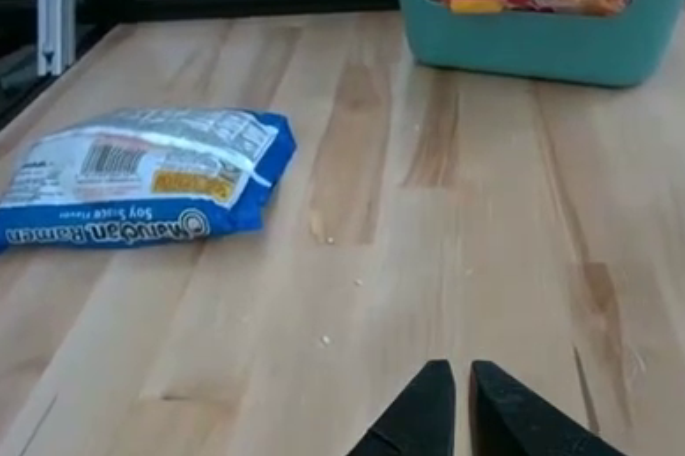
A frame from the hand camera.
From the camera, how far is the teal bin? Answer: around 0.365 meters
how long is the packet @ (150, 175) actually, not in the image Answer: around 0.138 meters
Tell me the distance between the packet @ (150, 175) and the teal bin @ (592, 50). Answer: around 0.276 meters
